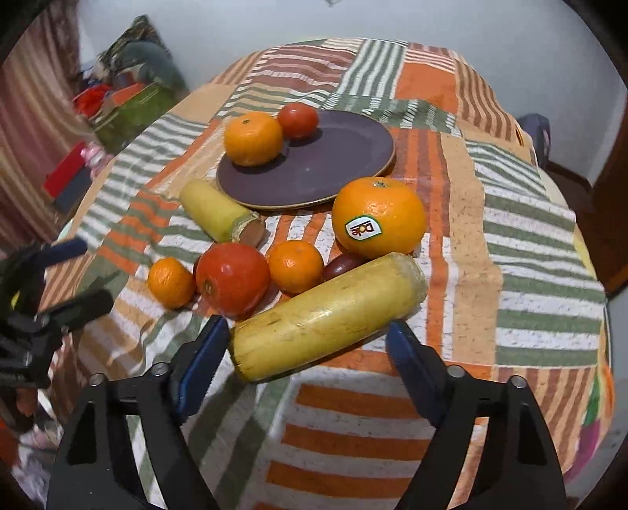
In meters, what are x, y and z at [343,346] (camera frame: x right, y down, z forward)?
(0.018, 0.042, 0.113)

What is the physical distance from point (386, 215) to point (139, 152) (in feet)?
1.318

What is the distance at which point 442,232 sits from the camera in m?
0.169

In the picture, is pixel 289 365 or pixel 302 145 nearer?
pixel 289 365

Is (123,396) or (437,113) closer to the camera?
(123,396)

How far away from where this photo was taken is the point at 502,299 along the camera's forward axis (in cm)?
11.8

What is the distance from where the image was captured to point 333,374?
4.55 inches

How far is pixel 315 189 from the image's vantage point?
0.211 metres

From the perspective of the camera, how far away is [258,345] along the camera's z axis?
108 mm

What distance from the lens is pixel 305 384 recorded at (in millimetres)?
114

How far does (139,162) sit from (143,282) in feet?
0.825

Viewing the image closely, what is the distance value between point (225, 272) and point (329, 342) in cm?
6.8

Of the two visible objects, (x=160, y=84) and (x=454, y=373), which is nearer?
(x=454, y=373)

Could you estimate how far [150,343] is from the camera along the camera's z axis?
134 mm

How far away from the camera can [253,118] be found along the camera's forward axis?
0.736ft

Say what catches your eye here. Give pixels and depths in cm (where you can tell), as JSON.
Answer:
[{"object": "striped patchwork cloth", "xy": [530, 283]}, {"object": "large red tomato", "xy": [232, 279], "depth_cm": 13.1}, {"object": "small dark plum", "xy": [342, 265], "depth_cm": 14.6}, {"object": "small tomato", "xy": [297, 120], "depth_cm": 24.0}, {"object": "purple plate", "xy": [333, 165], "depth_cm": 23.4}, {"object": "Dole sticker", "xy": [363, 227], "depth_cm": 13.2}]

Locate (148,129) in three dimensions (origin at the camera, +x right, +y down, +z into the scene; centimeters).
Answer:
(-28.7, -23.7, 32.3)

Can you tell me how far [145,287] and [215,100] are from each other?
1.295 feet
